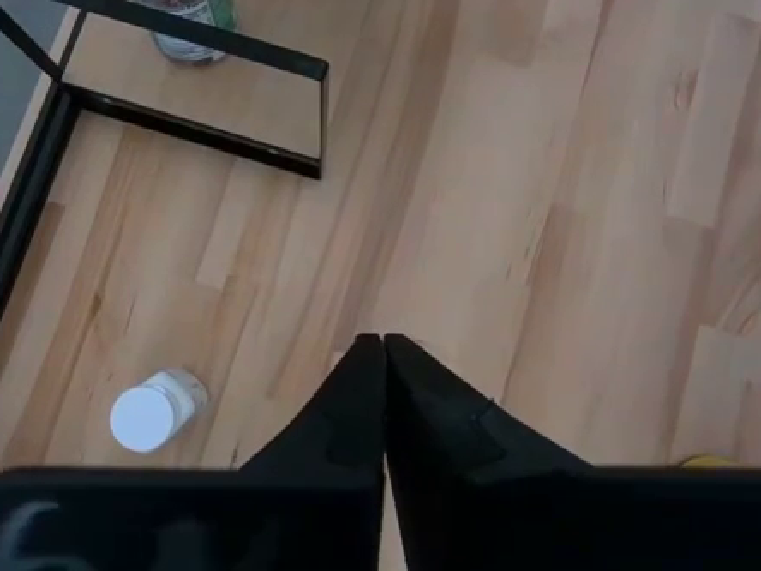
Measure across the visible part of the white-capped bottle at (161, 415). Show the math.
Physical size ≈ 3.9 cm
Opposite edges: (135, 384), (177, 433)
Size in the image = √((177 − 135)² + (433 − 384)²) = 65 px
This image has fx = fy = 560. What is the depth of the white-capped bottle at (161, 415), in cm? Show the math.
Depth = focal length × physical size / size in the image = 560 × 3.9 / 65 = 33.6 cm
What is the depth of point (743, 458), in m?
0.430
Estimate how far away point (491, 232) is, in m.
0.443
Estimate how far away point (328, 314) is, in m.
0.430
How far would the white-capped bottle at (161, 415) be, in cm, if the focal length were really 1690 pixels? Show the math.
Depth = focal length × physical size / size in the image = 1690 × 3.9 / 65 = 101.4 cm
